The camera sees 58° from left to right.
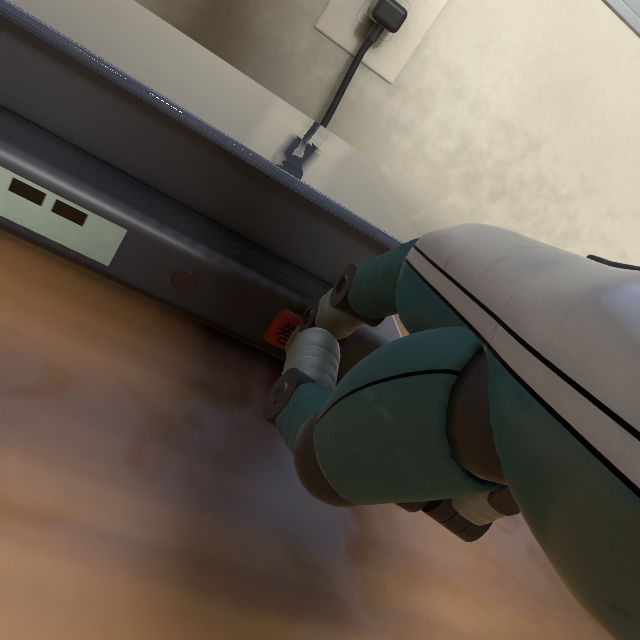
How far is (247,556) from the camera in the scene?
0.492 feet

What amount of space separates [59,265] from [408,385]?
0.151 m

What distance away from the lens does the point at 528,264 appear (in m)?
0.095

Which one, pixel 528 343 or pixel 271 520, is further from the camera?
pixel 271 520

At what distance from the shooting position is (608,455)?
0.198 ft

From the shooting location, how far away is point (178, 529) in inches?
5.66

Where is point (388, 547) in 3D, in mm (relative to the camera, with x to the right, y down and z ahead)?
(22, 74, 186)

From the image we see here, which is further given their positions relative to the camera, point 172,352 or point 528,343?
point 172,352

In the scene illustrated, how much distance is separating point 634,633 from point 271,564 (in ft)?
0.354

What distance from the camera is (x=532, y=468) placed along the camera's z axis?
0.071 m

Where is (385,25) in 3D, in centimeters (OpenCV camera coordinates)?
(5.1, -23.1, 44.8)

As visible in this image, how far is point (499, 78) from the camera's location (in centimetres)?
50.9

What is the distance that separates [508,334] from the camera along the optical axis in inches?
3.25

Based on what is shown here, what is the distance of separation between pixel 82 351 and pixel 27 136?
77 millimetres

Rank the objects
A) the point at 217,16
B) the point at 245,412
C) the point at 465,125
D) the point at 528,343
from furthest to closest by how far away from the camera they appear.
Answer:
the point at 465,125 > the point at 217,16 > the point at 245,412 > the point at 528,343

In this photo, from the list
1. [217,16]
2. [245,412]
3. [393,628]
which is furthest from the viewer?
[217,16]

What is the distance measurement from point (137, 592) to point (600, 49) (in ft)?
1.842

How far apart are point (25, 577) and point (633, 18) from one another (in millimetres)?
591

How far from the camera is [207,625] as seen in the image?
129 mm

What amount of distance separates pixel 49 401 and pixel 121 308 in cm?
5.5

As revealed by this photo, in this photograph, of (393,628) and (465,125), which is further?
(465,125)

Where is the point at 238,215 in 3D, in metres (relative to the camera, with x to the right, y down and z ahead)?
(-0.032, -0.041, 0.223)

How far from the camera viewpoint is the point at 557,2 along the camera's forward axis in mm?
480
